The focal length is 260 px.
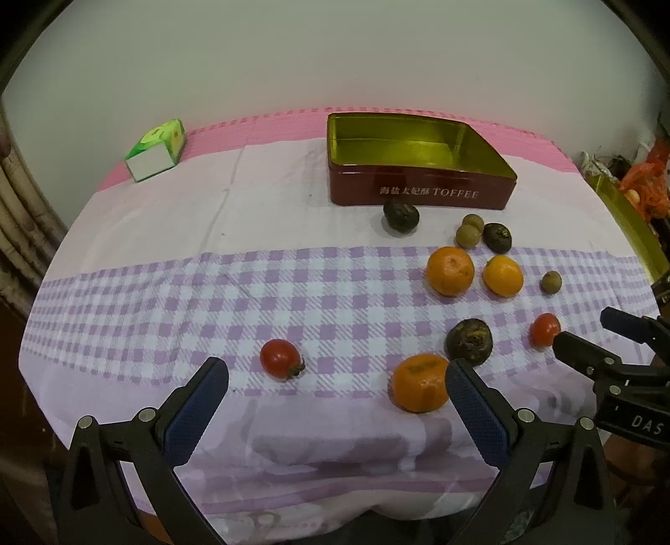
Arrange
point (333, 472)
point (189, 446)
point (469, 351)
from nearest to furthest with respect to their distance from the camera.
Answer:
point (189, 446), point (333, 472), point (469, 351)

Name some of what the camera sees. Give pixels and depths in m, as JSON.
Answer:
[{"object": "orange", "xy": [420, 382], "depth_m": 0.140}, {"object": "open red TOFFEE tin", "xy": [423, 190], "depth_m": 0.260}, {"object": "tomato", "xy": [281, 359], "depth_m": 0.163}]

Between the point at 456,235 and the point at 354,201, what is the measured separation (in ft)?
0.378

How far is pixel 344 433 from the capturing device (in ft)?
0.504

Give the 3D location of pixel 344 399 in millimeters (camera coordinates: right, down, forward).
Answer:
(6, 81, 168)

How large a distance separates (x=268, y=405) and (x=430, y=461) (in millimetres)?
122

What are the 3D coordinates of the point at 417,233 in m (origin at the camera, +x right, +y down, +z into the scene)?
(0.085, -0.051, 0.253)

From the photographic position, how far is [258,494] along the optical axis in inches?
4.84

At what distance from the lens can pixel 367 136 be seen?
0.368 meters

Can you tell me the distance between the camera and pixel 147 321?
201mm

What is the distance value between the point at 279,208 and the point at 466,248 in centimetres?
21.0

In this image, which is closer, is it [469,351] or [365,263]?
[469,351]

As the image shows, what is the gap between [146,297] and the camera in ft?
0.708

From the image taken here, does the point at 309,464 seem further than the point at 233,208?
No

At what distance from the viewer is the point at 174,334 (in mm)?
194

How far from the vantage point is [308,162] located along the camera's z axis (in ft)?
1.098

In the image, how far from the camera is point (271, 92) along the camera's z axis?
16.72 inches

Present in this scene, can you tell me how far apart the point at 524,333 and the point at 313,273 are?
0.667 ft
